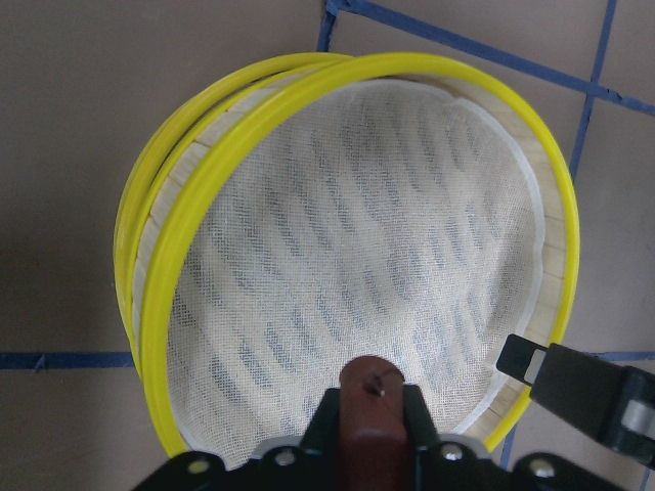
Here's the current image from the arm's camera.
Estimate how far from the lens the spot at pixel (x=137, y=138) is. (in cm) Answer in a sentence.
The z-distance from the camera to the spot at pixel (x=137, y=138) is 26.7 centimeters.
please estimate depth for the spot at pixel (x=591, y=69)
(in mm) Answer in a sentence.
From the lens, the spot at pixel (x=591, y=69) is about 390 millimeters away.
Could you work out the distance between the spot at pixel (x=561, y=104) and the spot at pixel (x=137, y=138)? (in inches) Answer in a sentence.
A string stretched from the spot at pixel (x=561, y=104) to the spot at pixel (x=137, y=138) would measure 12.7 inches.
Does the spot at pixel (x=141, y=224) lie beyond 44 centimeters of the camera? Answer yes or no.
no
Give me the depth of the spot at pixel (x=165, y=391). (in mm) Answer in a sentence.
The z-distance from the camera to the spot at pixel (x=165, y=391) is 177 millimeters.
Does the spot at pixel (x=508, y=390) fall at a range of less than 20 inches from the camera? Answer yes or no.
yes
